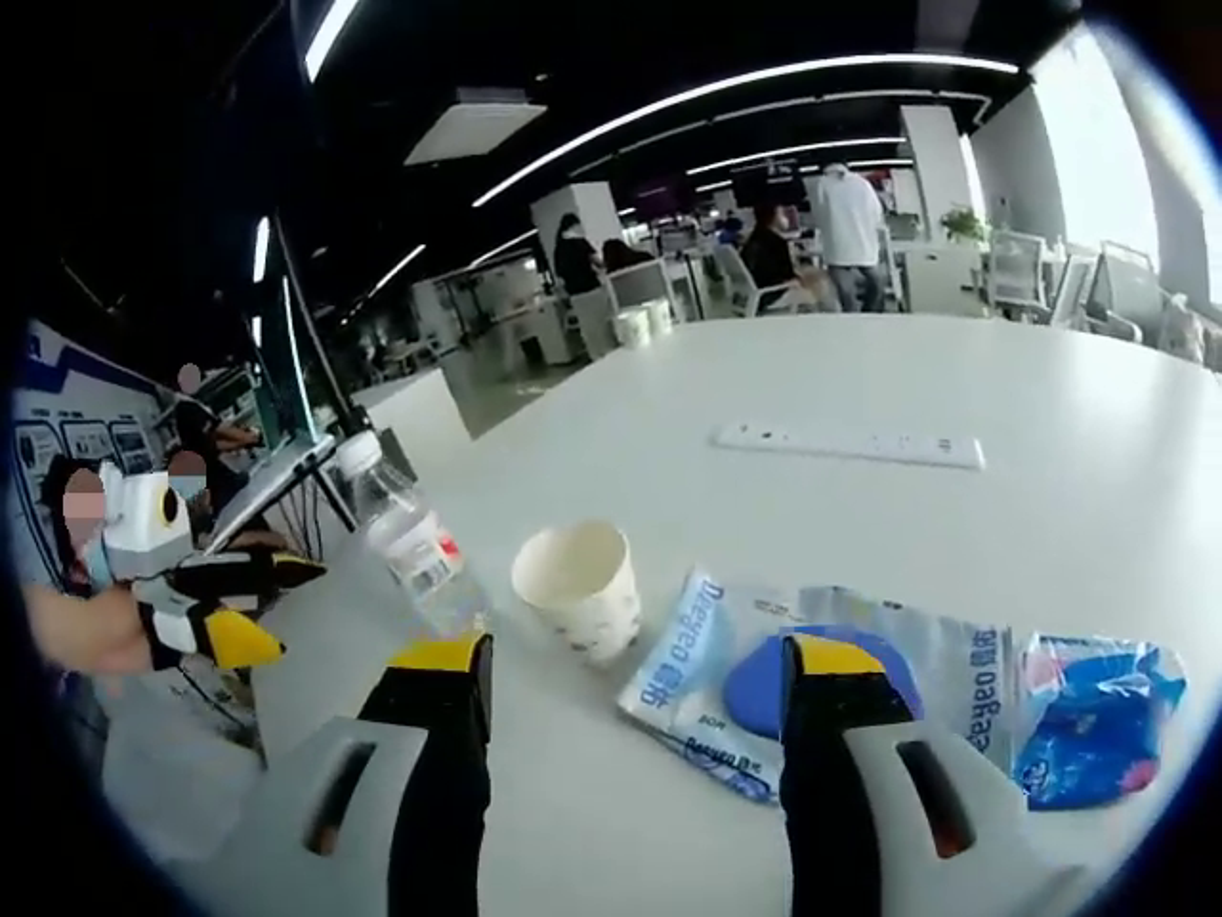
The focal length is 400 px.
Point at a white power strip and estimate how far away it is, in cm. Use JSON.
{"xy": [757, 438], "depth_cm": 42.8}
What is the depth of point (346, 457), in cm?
20.8
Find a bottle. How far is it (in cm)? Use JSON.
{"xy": [401, 530], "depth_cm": 23.0}
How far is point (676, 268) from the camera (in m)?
3.11
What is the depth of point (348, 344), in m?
4.01
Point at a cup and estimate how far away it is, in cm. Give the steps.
Position in the image: (569, 574)
Edges: (547, 624), (627, 544)
Apparent span = √((627 - 547)² + (624 - 544)²) = 113 px
Real span ≈ 6.2 cm
Distance from the camera = focal length × real span / apparent span = 400 × 6.2 / 113 = 21.9 cm
